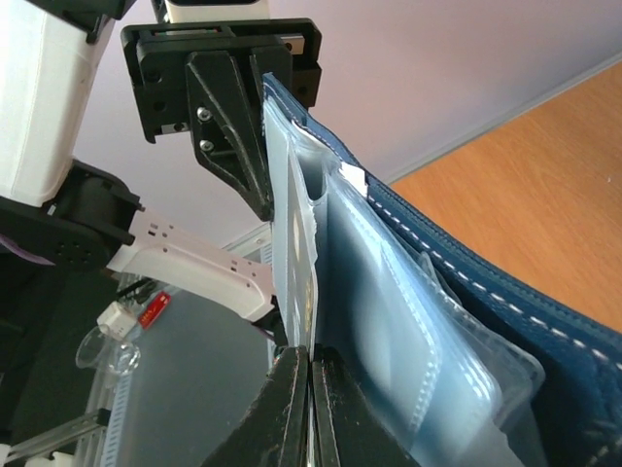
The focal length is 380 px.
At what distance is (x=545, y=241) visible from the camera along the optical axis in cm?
51.1

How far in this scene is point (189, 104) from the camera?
0.189m

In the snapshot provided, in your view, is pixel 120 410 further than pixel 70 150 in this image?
Yes

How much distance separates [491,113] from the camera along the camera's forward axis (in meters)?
0.732

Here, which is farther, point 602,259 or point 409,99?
point 409,99

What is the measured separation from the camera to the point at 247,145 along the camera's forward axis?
168 mm

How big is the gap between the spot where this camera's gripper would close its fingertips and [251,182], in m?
0.096

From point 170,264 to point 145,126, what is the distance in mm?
246

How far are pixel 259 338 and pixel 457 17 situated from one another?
62.5cm

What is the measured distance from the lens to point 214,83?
17.2 centimetres

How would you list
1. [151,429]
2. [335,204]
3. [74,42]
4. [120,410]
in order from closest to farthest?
[335,204], [74,42], [151,429], [120,410]

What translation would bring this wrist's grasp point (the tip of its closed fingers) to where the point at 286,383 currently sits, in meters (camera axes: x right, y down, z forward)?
(-0.005, -0.005, -0.024)

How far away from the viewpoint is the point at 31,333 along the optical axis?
3.183 m

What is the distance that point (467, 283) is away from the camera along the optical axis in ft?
0.267

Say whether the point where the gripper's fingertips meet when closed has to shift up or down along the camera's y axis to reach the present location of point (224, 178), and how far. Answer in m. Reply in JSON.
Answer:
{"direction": "up", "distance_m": 0.061}

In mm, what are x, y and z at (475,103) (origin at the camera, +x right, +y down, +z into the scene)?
(315, -239, 714)

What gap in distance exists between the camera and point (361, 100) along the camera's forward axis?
2.229 feet

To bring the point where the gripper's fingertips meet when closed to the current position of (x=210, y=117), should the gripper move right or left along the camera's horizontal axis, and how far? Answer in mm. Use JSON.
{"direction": "left", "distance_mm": 50}

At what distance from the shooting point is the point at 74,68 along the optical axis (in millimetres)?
261

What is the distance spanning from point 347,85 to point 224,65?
0.522 metres

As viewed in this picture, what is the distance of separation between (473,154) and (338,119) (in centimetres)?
24.6

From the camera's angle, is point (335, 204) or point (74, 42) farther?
point (74, 42)

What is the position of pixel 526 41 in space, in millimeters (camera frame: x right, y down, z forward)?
(373, -324, 647)

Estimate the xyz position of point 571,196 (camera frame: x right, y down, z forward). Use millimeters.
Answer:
(368, -48, 528)

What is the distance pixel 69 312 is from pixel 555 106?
11.347ft

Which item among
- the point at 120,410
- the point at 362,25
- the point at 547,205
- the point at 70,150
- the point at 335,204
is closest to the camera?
the point at 335,204

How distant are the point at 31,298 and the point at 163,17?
13.010ft
